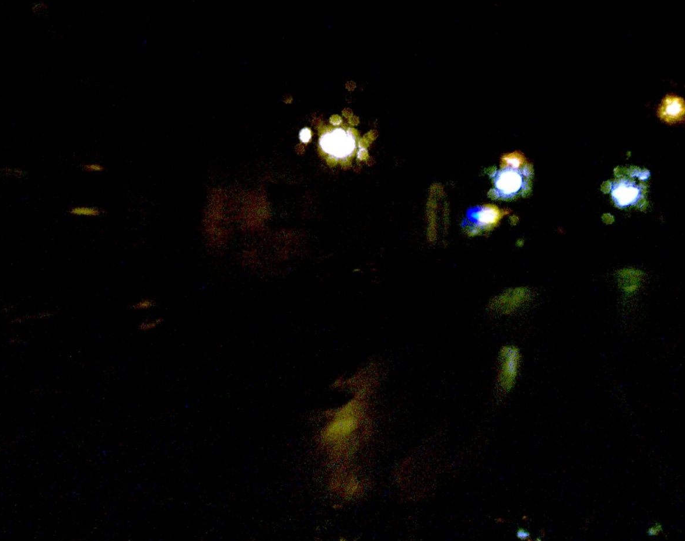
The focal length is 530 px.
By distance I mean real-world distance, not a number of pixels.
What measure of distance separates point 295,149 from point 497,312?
25.5 feet

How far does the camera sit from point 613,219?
46.4m

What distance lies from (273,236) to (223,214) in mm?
1623

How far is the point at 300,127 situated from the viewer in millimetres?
15354

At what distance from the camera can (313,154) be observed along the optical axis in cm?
1584

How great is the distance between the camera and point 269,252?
14.5m

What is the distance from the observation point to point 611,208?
46652 millimetres

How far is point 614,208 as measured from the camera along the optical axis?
46.2 meters

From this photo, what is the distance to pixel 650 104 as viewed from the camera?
1630 inches

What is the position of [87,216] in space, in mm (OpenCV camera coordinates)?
(-4590, -995, 10406)

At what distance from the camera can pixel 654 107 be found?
40.8m

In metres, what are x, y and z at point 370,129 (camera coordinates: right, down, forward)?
(0.92, -4.76, 17.82)

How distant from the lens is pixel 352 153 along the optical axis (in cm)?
1745

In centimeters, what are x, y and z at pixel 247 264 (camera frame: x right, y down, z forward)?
(-237, -18, 1390)
